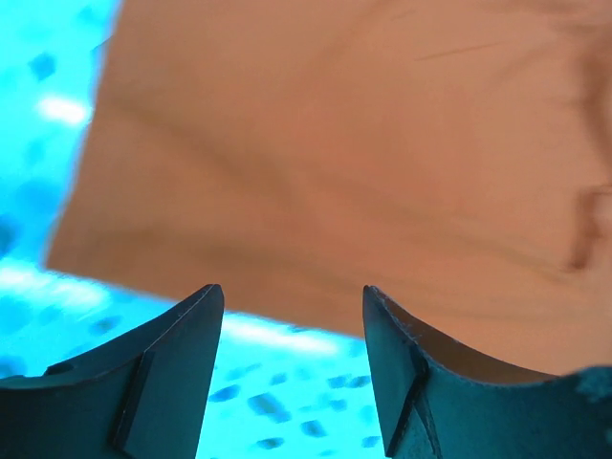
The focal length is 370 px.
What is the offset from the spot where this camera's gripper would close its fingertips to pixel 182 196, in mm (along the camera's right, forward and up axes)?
(-68, 68, 45)

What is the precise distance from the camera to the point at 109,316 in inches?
8.32

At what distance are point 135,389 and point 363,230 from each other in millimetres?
198

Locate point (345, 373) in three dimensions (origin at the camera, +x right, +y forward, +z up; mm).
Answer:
(24, 263, -100)

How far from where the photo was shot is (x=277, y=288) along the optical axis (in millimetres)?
241

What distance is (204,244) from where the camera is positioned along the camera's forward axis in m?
0.22

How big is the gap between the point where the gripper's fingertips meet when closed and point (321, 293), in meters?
0.10

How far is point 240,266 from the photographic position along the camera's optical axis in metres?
0.23

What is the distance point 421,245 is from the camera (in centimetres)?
27.1

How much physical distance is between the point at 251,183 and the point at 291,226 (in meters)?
0.04

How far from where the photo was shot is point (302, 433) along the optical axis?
258 millimetres

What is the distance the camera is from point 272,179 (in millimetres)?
232

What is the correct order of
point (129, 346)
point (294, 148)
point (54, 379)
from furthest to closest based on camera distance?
1. point (294, 148)
2. point (129, 346)
3. point (54, 379)

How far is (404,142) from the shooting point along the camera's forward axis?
25.8 centimetres

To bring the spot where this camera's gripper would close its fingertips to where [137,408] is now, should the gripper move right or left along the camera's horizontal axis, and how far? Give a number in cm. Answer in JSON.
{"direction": "left", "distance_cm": 2.7}

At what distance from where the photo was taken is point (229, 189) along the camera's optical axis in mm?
225

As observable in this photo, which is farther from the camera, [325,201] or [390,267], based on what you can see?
[390,267]

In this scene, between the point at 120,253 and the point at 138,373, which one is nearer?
the point at 138,373

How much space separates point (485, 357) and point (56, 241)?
0.21 metres

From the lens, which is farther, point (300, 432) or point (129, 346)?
point (300, 432)

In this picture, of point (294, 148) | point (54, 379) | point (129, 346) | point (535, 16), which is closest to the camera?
point (54, 379)

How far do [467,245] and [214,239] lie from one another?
0.19 m

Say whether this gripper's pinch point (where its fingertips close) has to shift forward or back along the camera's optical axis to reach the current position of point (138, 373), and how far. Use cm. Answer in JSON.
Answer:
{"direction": "back", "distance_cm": 7.4}

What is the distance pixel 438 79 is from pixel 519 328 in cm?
21.2

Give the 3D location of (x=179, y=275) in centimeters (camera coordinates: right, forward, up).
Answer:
(-7.9, 22.1, -2.6)

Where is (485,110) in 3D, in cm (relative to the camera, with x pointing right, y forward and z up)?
(12.9, 27.6, 9.1)

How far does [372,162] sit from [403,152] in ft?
0.08
